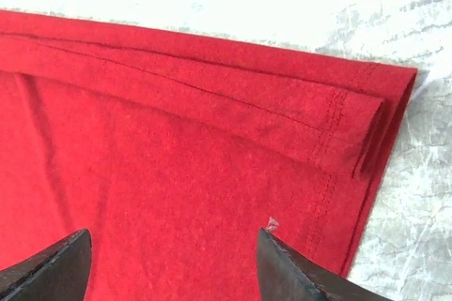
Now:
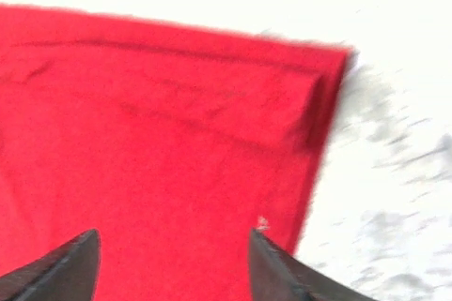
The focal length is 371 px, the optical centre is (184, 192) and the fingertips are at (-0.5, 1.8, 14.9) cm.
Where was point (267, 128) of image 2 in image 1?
[320, 151]
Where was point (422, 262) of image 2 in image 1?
out of view
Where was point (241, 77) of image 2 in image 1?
[297, 95]
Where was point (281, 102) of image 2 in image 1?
[338, 124]
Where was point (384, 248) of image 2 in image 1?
[447, 284]
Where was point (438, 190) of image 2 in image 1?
out of view
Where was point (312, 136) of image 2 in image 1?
[370, 159]
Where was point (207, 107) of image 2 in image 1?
[258, 124]
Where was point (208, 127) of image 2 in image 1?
[258, 144]
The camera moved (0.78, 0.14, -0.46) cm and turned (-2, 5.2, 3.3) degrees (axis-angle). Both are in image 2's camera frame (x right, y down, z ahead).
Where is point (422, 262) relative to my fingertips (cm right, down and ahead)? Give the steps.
Same point in image 1: out of view, so can't triangulate
Depth ≈ 19.5 cm
Right of the camera ≈ 12.7 cm
Down from the camera ≈ 3.7 cm
Offset = (right, down, depth) - fingertips = (12.7, 3.7, 19.5) - (-0.5, 1.8, 14.9) = (13.2, 1.9, 4.6) cm
Between the fingers? no
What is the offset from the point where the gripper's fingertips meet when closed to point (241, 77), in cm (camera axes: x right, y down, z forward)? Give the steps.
Same point in image 1: (297, 95)
Lens distortion: small, but there's too little parallax to triangulate reliably
Depth ≈ 21.3 cm
Right of the camera = (x - centre x) · depth / focal length = (241 - 184) · 21.3 / 371 = 3.3 cm
Down from the camera = (y - centre y) · depth / focal length = (77 - 192) · 21.3 / 371 = -6.6 cm
Offset = (right, down, depth) - fingertips = (3.3, -6.6, 21.3) - (-0.5, 1.8, 14.9) = (3.8, -8.4, 6.4) cm
Between the fingers? no
